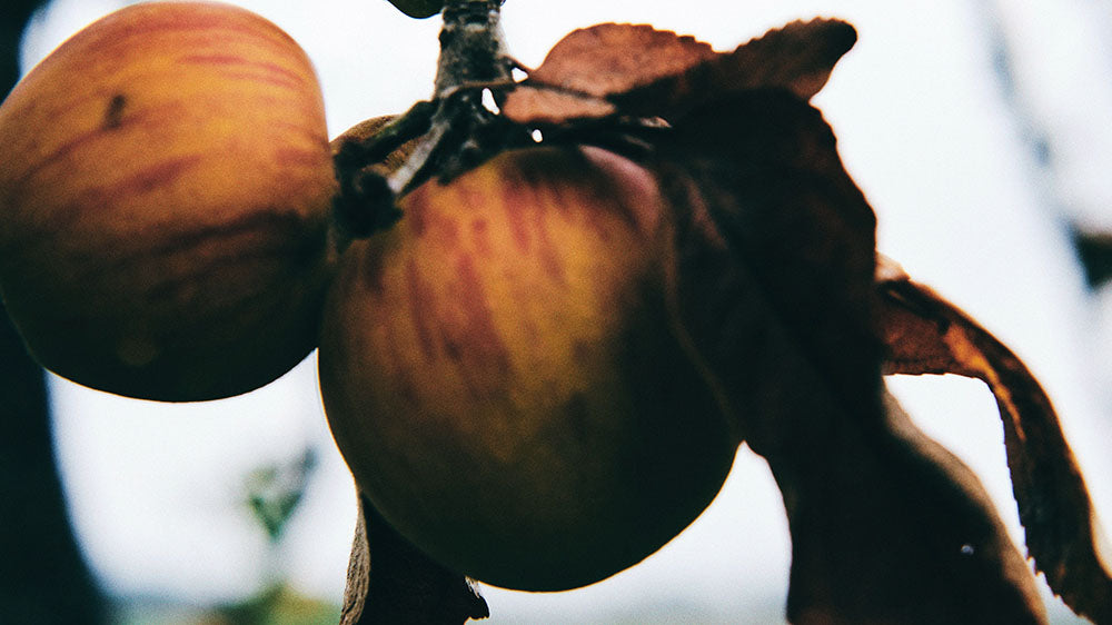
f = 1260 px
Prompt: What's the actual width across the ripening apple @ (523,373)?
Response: Around 6.7 cm.

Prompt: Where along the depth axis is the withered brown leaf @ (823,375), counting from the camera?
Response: Around 18.4 cm.

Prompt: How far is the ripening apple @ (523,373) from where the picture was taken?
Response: Around 19.4 cm.

